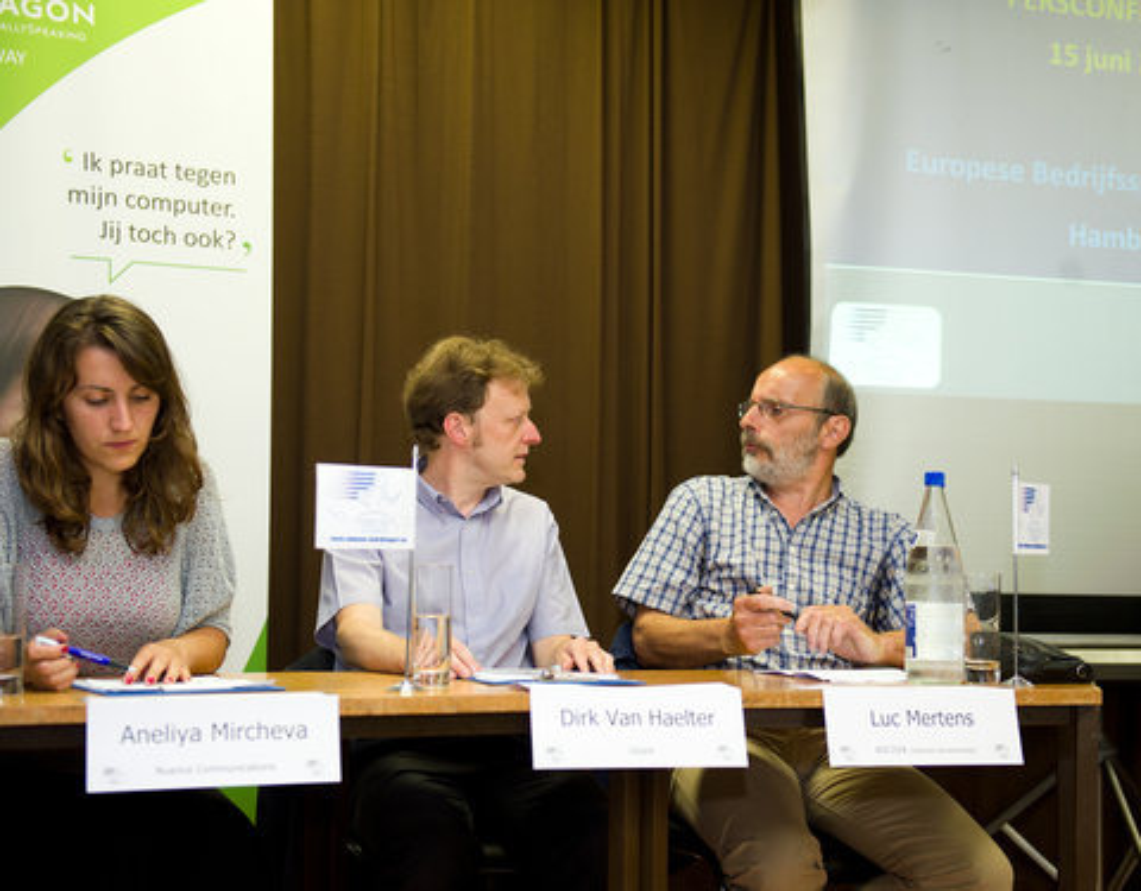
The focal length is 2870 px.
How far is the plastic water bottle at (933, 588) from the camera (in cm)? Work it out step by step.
Edge pixels: (935, 471), (935, 681)
Physical size ≈ 30.2 cm
Apparent size = 681 − 471 = 210 px
Distance from the camera = focal length × physical size ÷ apparent size = 2870 × 30.2 ÷ 210 = 412.7 cm
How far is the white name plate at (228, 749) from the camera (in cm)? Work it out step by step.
Edge pixels: (86, 744), (339, 739)
Physical size ≈ 32.2 cm
Apparent size = √((339 − 86)² + (744 − 739)²) = 253 px
Distance from the camera = focal length × physical size ÷ apparent size = 2870 × 32.2 ÷ 253 = 365.3 cm
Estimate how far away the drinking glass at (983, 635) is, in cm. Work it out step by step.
Edge pixels: (986, 574), (983, 683)
Physical size ≈ 15.7 cm
Apparent size = √((986 − 983)² + (683 − 574)²) = 109 px
Distance from the camera = focal length × physical size ÷ apparent size = 2870 × 15.7 ÷ 109 = 413.4 cm
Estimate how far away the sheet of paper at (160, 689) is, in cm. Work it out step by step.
Edge pixels: (72, 688), (275, 683)
Physical size ≈ 26.9 cm
Apparent size = √((275 − 72)² + (688 − 683)²) = 203 px
Distance from the camera = focal length × physical size ÷ apparent size = 2870 × 26.9 ÷ 203 = 380.3 cm
